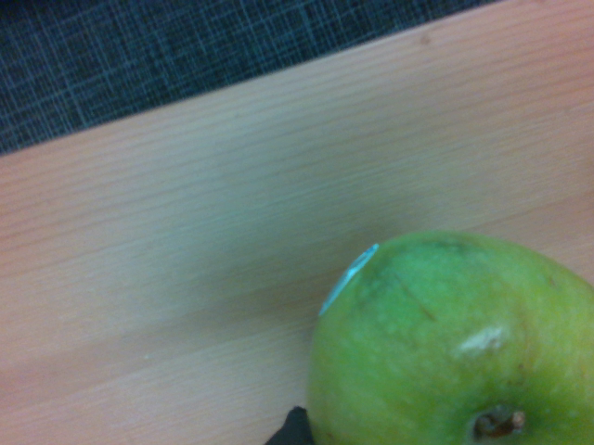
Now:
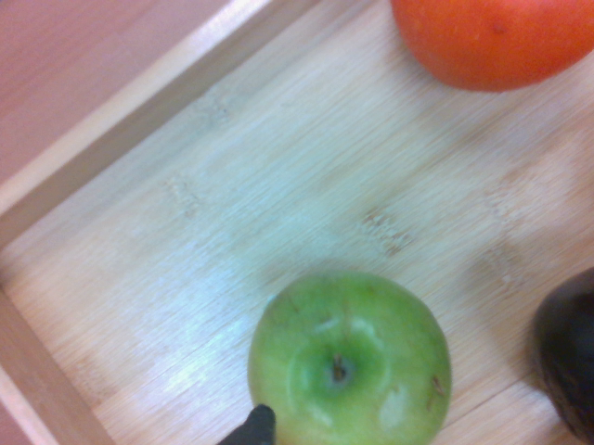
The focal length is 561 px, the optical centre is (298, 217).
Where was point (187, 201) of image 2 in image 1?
out of view
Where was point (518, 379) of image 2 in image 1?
out of view
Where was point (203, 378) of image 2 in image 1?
out of view
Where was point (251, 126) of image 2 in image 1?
out of view
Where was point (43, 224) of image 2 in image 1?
out of view
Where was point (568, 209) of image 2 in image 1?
out of view
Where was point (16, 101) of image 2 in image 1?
out of view
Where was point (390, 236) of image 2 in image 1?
out of view
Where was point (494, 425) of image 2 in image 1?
out of view
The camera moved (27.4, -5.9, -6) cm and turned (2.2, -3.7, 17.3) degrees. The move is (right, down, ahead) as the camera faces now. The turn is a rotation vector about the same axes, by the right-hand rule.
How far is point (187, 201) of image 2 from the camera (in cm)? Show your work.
Same point in image 1: out of view, so can't triangulate
Depth by eye ≈ 21.2 cm
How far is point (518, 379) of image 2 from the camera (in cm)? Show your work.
Same point in image 1: out of view, so can't triangulate
Depth by eye ≈ 20.6 cm
